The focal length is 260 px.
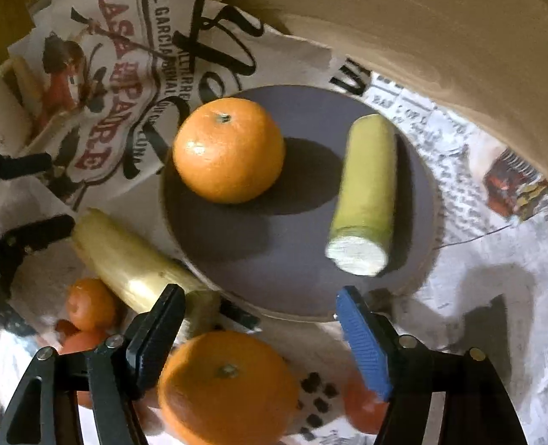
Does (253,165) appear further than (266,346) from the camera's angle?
Yes

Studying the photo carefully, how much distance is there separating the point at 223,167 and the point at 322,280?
8.3 centimetres

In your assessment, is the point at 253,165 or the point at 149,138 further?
the point at 149,138

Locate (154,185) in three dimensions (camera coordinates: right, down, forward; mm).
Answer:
(-91, -28, 183)

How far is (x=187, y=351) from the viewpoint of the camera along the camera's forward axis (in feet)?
0.32

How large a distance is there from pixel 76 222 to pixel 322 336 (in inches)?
6.78

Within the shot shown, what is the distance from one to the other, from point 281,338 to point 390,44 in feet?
0.89

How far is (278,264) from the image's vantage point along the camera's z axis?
0.15 meters

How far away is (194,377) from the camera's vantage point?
8.6 cm

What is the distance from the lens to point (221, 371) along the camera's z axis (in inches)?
3.52

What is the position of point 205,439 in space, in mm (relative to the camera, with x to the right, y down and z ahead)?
(-25, 83, 71)

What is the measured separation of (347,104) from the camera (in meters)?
0.20

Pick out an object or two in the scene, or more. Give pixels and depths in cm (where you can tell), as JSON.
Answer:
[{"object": "big orange", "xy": [227, 392], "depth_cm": 8.3}, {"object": "grey plate", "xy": [296, 249], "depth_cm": 15.7}, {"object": "wooden wall", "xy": [414, 22]}, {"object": "tomato", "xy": [364, 411], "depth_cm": 9.5}]

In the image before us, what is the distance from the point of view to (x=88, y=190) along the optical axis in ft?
0.59

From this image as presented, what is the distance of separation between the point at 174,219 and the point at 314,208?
0.09 m

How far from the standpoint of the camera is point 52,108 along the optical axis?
0.747 feet

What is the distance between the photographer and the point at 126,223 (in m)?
0.17

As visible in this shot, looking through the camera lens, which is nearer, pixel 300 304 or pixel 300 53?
pixel 300 304
